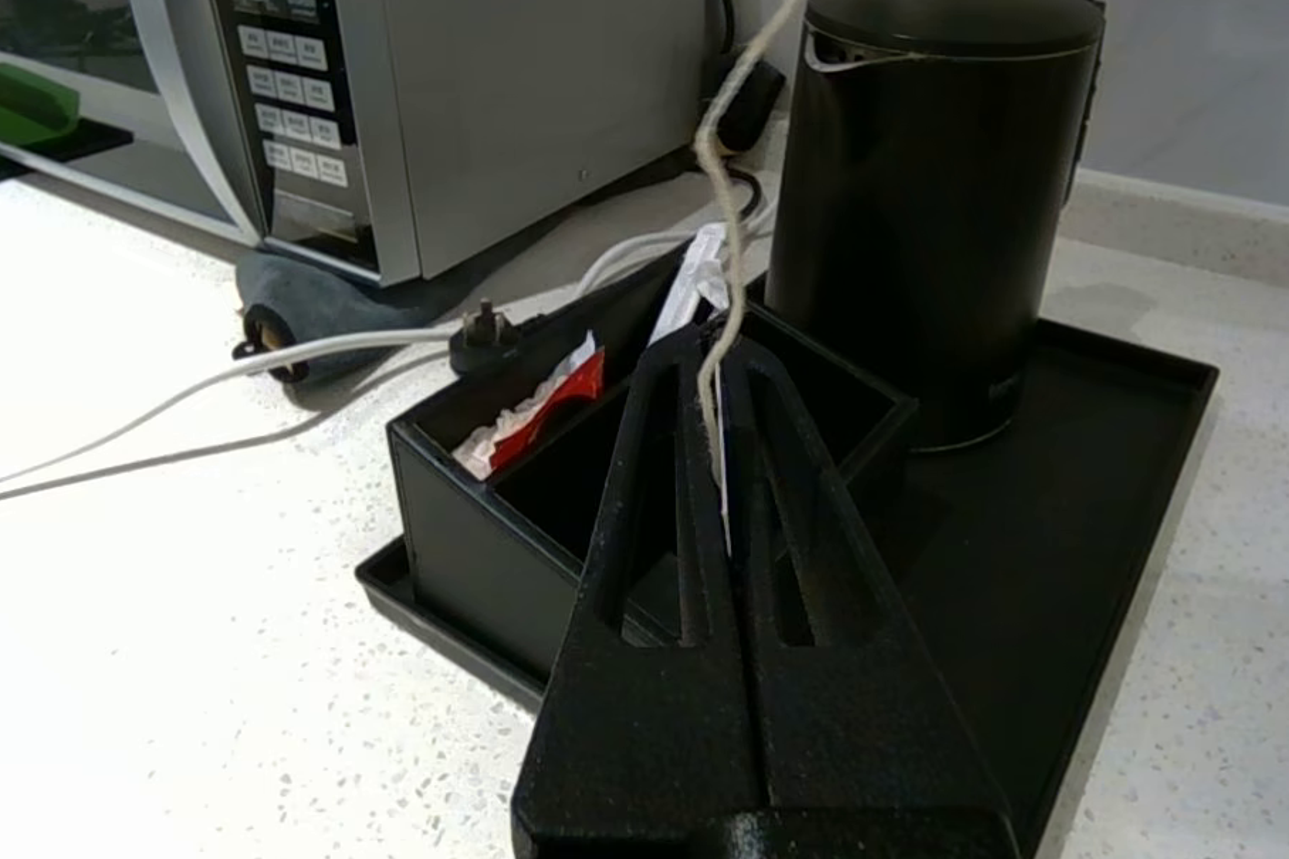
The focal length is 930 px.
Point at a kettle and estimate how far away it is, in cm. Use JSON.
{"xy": [926, 200], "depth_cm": 36.3}
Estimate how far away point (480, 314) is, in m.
0.478
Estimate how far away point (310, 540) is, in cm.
38.4
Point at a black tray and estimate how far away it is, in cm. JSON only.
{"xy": [1140, 453], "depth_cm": 41.9}
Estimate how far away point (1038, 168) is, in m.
0.364
